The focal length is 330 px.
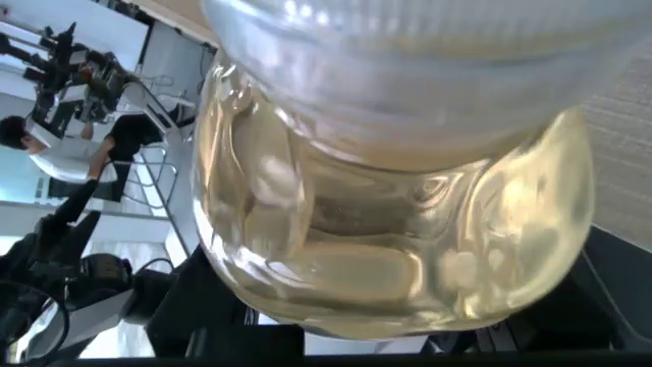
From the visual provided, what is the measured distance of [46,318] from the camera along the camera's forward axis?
1.427 feet

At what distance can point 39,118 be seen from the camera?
1.457m

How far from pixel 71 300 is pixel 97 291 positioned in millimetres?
29

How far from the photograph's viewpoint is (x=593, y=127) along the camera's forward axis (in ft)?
0.863

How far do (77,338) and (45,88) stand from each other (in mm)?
1433

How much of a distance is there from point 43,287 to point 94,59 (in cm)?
165.6

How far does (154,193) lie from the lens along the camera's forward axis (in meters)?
3.085

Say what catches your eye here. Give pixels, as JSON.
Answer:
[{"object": "bottle", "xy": [387, 234]}]

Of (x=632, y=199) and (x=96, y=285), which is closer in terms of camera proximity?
(x=632, y=199)

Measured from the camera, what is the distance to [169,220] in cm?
288.0

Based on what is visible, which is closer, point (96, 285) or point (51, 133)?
point (96, 285)

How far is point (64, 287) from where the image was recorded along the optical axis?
441mm

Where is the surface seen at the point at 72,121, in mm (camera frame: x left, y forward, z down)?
(1220, 1590, -289)

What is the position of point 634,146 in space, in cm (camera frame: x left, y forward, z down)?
(-22.7, 24.3, -2.6)

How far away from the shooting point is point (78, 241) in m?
0.454

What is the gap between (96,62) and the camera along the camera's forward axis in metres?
1.646

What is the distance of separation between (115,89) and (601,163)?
2.021 metres
